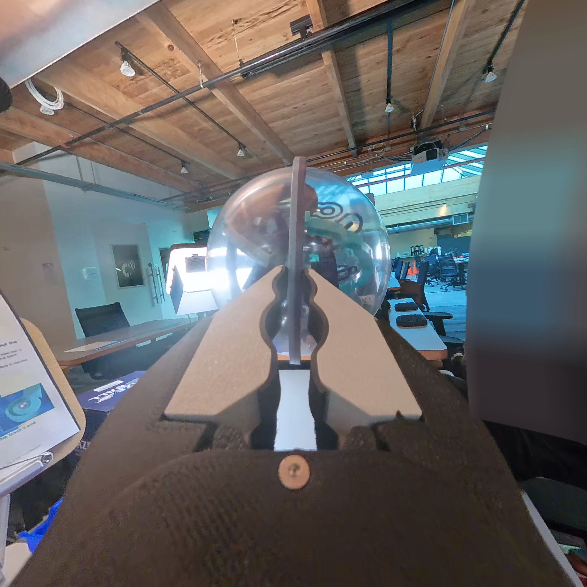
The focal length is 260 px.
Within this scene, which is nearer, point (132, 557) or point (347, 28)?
point (132, 557)

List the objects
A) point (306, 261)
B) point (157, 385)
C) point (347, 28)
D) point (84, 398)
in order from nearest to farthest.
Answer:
point (157, 385), point (306, 261), point (84, 398), point (347, 28)

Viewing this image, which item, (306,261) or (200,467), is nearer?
(200,467)

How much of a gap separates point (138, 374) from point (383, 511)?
743 mm

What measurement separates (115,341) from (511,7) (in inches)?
188.82

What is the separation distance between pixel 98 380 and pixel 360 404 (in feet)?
8.542

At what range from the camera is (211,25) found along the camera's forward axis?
2.440 m

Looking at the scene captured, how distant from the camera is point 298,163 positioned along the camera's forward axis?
13.4 centimetres

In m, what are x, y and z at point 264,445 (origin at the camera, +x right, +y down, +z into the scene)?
(-0.053, 0.279, 0.476)

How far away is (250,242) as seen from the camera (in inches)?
5.95

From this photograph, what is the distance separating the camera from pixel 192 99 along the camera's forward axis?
337.4 cm

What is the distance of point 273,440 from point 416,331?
757 millimetres

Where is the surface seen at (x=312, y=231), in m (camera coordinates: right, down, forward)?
(0.011, -0.035, 0.147)

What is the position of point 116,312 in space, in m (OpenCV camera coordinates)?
(-1.777, 0.187, 2.623)

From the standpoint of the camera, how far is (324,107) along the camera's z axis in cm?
389.7

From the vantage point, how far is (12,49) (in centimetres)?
148.0

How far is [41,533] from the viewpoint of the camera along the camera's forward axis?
322mm

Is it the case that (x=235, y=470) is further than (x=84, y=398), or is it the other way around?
(x=84, y=398)

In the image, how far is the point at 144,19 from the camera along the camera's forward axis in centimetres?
205.6

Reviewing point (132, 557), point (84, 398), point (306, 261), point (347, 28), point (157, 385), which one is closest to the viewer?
point (132, 557)

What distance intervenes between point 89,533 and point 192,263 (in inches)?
25.16

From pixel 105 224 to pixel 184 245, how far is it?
5251 millimetres

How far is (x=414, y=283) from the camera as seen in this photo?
10.429ft
